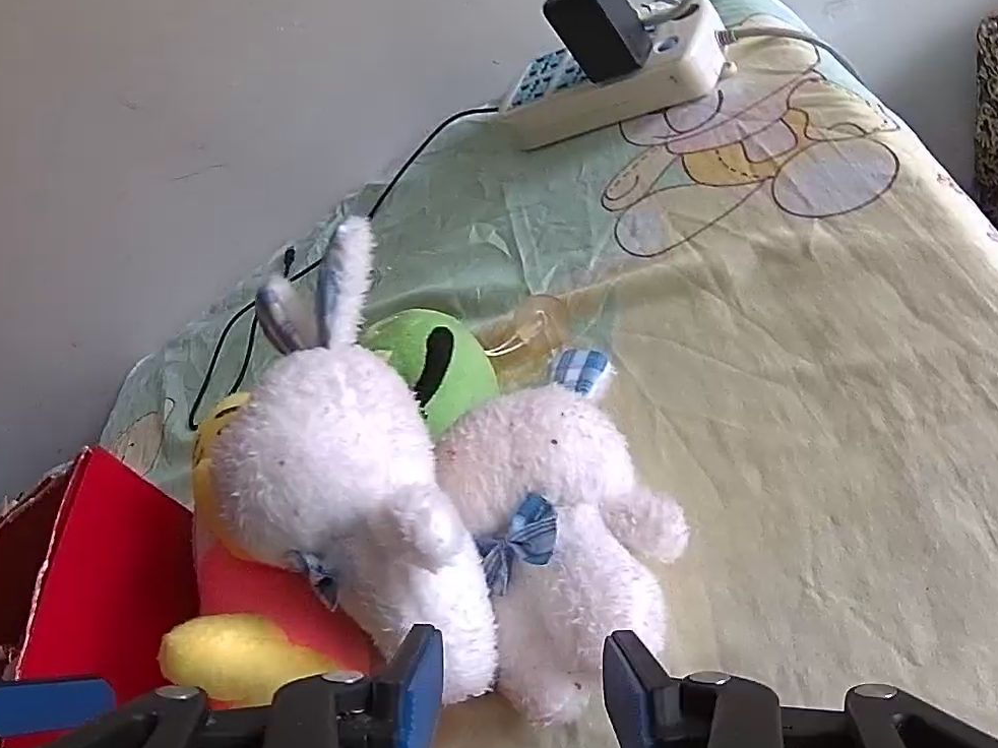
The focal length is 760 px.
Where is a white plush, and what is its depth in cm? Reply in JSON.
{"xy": [322, 471], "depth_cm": 21.6}
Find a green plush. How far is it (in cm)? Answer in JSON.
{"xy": [419, 341], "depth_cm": 31.9}
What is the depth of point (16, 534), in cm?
37.9
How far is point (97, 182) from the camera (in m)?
0.631
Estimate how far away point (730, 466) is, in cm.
27.8
